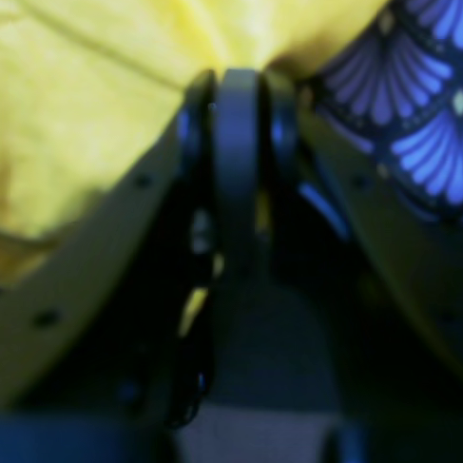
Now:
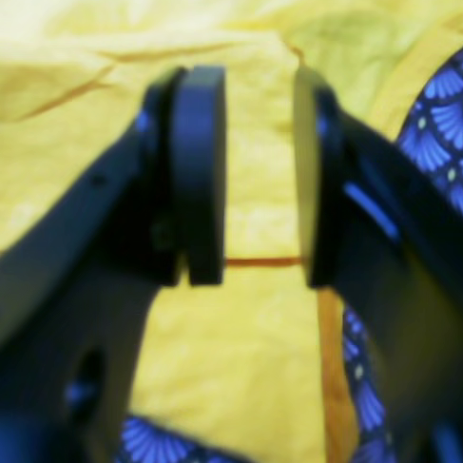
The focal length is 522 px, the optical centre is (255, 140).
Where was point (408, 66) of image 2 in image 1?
out of view
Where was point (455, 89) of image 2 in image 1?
out of view
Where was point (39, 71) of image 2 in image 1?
out of view
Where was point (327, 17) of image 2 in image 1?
out of view
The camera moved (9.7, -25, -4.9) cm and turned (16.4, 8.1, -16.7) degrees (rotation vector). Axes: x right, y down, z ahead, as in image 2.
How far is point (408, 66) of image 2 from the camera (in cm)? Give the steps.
Match in image 1: out of view, so can't triangulate
Depth by eye ≈ 25.7 cm
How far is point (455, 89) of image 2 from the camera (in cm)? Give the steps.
Match in image 1: out of view, so can't triangulate
Depth by eye ≈ 25.5 cm
